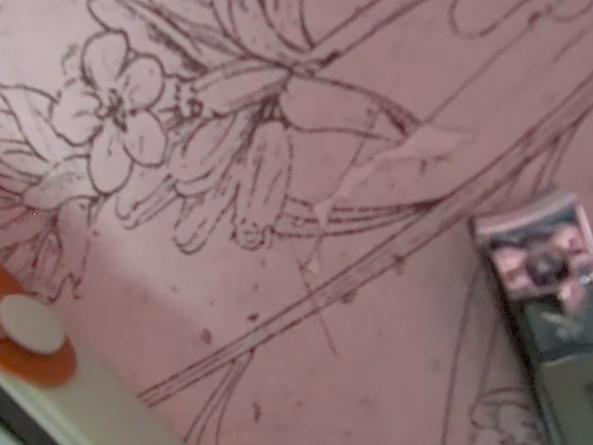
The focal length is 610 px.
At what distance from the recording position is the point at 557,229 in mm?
87

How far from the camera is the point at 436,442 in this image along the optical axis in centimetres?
9.7

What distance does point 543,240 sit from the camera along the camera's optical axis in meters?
0.09

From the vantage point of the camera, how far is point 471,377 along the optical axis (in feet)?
0.31

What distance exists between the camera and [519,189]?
92 millimetres

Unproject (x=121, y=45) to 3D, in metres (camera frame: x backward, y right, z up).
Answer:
(-0.096, -0.029, 0.026)

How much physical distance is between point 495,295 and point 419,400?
0.02 metres

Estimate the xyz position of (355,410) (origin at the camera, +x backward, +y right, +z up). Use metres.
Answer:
(-0.098, 0.009, -0.028)

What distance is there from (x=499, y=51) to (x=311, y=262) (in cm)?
3.8

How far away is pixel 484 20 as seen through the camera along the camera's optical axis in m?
0.09

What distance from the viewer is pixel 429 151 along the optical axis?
9.3 centimetres

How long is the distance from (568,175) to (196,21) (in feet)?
0.19

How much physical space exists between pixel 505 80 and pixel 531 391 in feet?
0.14

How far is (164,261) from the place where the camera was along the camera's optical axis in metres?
0.10

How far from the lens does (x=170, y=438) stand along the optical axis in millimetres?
99

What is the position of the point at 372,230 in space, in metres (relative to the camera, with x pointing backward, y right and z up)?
(-0.095, 0.011, -0.001)

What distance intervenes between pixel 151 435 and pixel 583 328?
0.208 feet

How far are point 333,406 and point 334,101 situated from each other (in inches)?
1.74
